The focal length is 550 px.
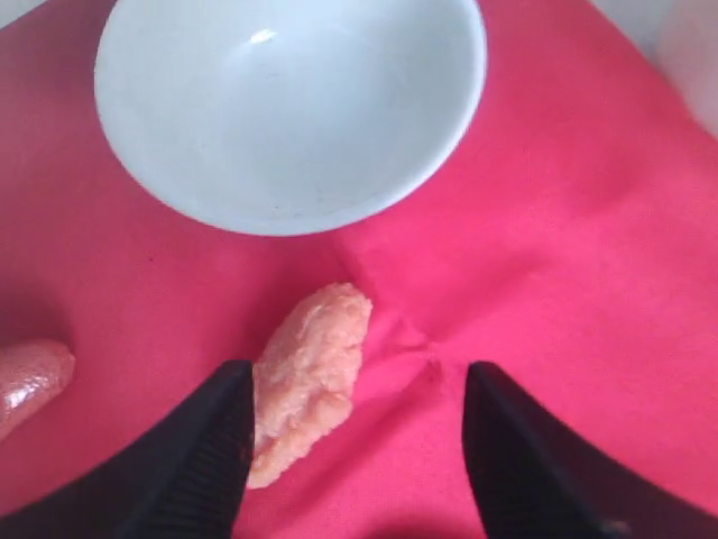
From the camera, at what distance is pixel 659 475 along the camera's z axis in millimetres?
178

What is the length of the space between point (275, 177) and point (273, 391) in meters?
0.084

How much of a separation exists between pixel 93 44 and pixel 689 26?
23.7 centimetres

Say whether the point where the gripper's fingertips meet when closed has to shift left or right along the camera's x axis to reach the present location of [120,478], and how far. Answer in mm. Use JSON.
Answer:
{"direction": "left", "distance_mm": 32}

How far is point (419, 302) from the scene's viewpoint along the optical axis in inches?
7.89

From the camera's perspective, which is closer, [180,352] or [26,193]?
[180,352]

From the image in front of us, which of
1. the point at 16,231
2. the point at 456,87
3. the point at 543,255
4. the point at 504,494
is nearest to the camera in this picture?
the point at 504,494

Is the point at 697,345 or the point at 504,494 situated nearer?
the point at 504,494

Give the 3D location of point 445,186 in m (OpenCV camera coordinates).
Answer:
(0.034, -0.023, 0.212)

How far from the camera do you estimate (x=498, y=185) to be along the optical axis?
21.0cm

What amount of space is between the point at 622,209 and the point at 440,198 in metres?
0.065

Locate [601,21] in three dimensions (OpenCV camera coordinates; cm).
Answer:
(9.8, -9.0, 22.2)

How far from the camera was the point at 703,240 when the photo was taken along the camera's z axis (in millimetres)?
194

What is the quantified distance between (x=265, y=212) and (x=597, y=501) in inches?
6.20

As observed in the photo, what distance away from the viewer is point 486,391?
0.336 ft

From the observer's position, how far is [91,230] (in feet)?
0.726

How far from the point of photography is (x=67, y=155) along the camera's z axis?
0.761ft

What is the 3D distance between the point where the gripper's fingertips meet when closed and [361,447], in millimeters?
76

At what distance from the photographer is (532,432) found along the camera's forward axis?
0.286 feet

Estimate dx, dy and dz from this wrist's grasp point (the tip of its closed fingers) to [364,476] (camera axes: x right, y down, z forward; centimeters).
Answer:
(0.1, 4.3, 6.6)

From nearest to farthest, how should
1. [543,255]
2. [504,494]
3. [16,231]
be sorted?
1. [504,494]
2. [543,255]
3. [16,231]

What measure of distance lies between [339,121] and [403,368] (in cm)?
9.9

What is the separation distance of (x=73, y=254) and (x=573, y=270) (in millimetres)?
190

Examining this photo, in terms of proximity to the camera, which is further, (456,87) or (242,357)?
(242,357)

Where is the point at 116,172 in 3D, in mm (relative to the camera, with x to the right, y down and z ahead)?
(-98, -31, 228)

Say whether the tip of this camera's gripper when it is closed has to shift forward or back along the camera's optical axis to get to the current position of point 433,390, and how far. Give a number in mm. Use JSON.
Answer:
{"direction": "forward", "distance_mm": 71}

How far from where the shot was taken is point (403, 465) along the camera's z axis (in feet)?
0.609
